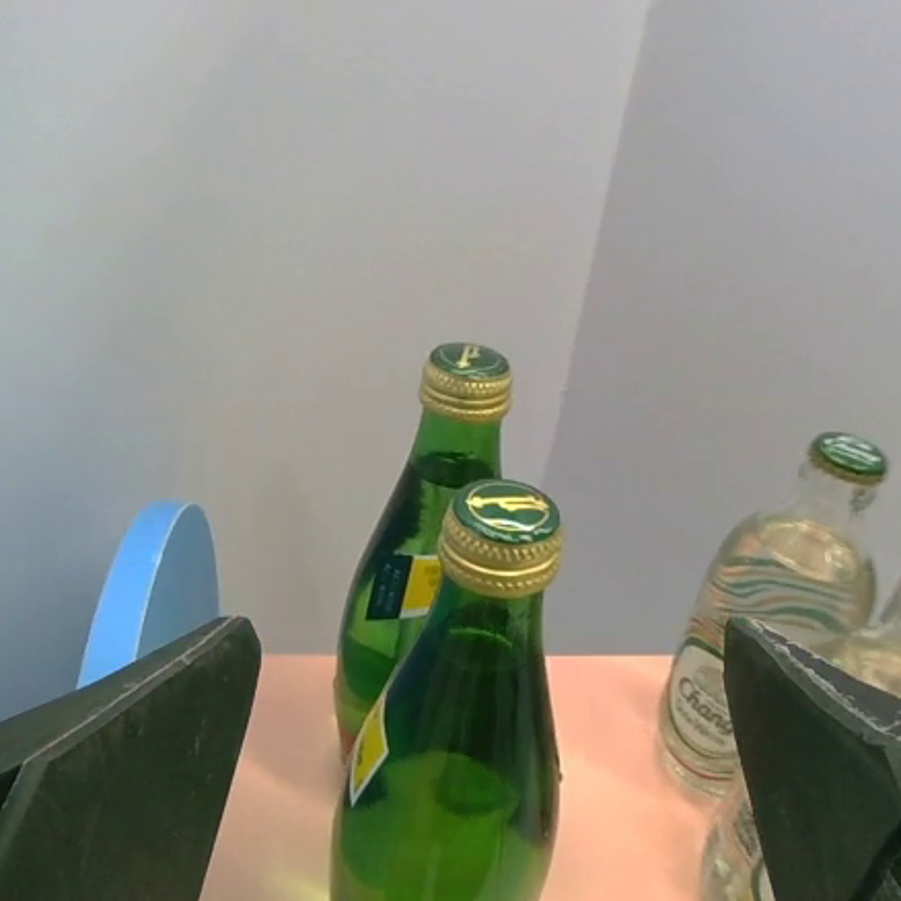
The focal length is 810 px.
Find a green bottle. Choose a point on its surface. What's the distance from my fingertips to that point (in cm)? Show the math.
Where the fingertips would meet: at (487, 633), depth ≈ 14.8 cm
Green bottle: at (443, 834), depth ≈ 20.6 cm
Forward = object depth − fingertip depth = 20.6 − 14.8 = 5.8 cm
Right of the fingertips ≈ -1.5 cm
Down from the fingertips ≈ 6.2 cm
Distance = √(forward² + right² + down²) = √(5.8² + (-1.5)² + 6.2²) = 8.6 cm
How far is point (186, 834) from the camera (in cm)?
11.6
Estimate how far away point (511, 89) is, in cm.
49.6
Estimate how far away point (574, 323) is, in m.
0.667
